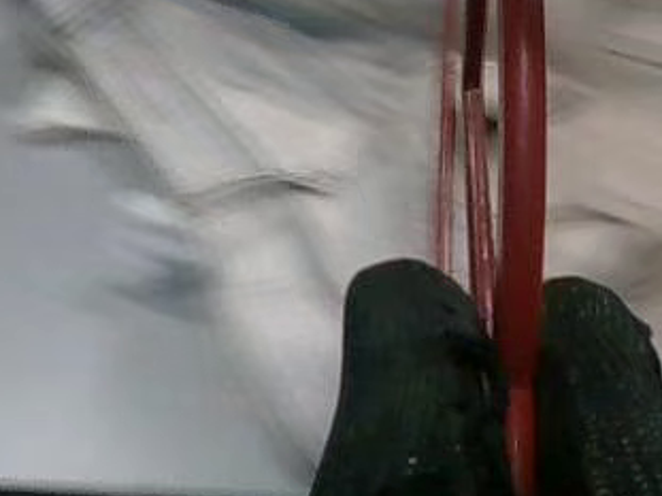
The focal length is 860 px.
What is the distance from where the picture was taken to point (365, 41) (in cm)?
34.1

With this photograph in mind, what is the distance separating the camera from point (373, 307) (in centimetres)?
7.8

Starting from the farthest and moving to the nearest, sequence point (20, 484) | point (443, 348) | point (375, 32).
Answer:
point (375, 32) > point (20, 484) > point (443, 348)

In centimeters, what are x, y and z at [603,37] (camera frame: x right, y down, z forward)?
(10.5, -8.1, 32.2)

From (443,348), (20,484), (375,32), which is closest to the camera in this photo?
(443,348)

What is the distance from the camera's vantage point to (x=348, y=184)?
28.4 cm

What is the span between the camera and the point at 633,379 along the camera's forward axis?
69 millimetres

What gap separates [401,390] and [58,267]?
255 mm

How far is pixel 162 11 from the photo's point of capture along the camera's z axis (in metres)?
0.382

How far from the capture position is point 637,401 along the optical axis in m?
0.067

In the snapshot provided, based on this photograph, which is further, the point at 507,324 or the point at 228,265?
the point at 228,265

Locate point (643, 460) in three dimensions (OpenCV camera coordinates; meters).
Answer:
(0.023, 0.016, 0.062)

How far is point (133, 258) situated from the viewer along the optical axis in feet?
0.989

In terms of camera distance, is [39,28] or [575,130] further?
[39,28]

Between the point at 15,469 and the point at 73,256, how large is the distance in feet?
0.290

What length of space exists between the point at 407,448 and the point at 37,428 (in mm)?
208

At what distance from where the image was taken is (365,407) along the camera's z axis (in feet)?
0.219

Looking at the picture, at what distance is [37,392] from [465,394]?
8.49 inches

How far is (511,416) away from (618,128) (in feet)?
0.831

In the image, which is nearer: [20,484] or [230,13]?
[20,484]

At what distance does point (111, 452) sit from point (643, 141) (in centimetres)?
20.1

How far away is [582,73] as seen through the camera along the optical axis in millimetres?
319

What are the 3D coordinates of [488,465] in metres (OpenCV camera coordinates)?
(0.011, 0.015, 0.061)
